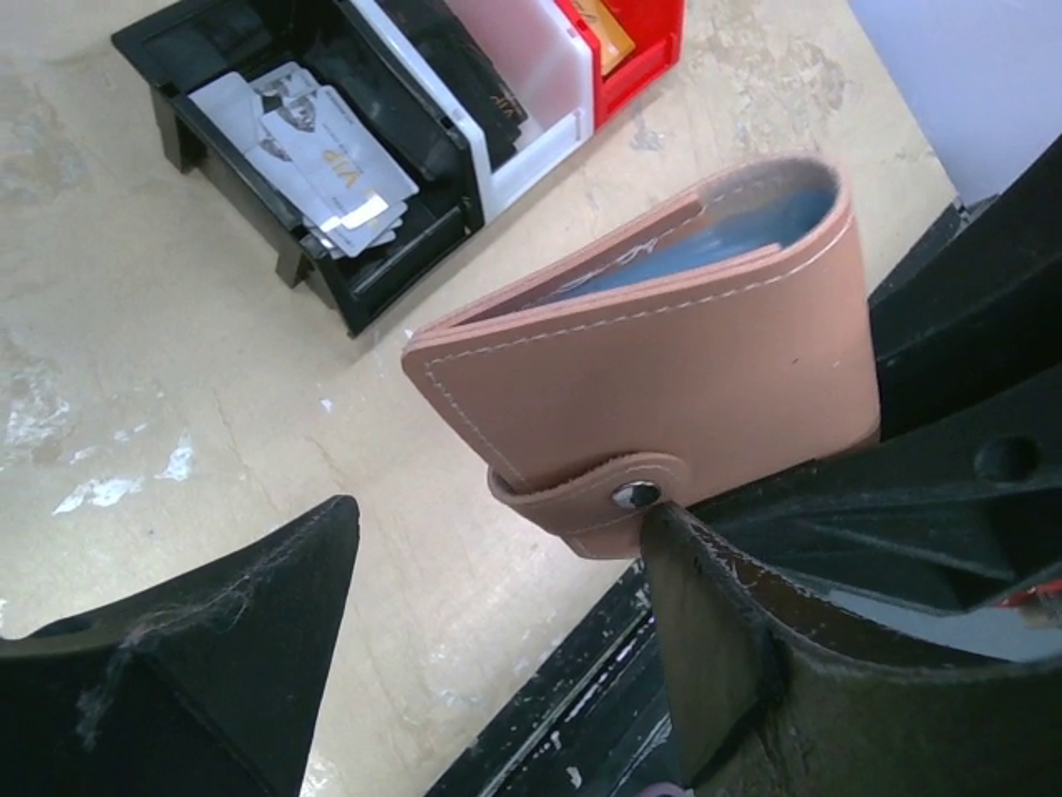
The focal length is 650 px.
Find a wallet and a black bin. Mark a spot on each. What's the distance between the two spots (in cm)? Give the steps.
Wallet: pixel (684, 361), depth ≈ 10.0 cm
Black bin: pixel (186, 45), depth ≈ 34.0 cm
Gap in the image plane ≈ 28.0 cm
Depth gap = 34.0 - 10.0 = 24.0 cm
Total distance = √(gap in the image plane² + depth gap²) = √(28.0² + 24.0²) = 36.9 cm
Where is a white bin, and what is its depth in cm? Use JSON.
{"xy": [540, 53], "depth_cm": 44.5}
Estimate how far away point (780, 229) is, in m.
0.097
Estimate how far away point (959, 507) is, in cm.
13.9
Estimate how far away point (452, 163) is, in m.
0.396
